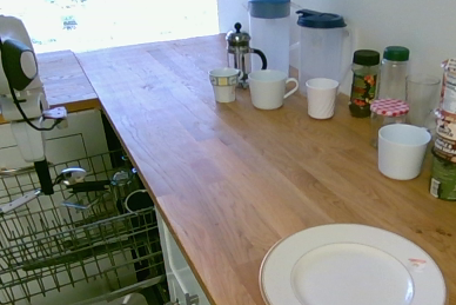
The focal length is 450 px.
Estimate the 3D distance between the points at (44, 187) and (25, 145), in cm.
14.9
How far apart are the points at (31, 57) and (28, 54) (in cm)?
1.1
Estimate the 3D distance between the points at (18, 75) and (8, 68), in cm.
1.9
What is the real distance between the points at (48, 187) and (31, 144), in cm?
15.1
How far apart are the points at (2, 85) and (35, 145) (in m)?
0.124
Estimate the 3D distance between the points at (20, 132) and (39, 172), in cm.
13.1
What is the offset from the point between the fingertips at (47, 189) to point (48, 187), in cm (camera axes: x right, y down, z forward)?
0.7, -0.2, -0.9
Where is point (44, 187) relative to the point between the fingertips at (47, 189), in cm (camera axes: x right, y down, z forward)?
-0.1, -0.2, -1.3
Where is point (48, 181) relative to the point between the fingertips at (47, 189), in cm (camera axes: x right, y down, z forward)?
1.1, -1.5, -1.6
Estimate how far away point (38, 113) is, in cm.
84.9
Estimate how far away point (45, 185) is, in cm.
97.0
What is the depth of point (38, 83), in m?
0.888
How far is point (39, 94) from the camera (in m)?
0.888
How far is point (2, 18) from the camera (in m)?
0.816
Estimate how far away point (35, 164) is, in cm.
93.9
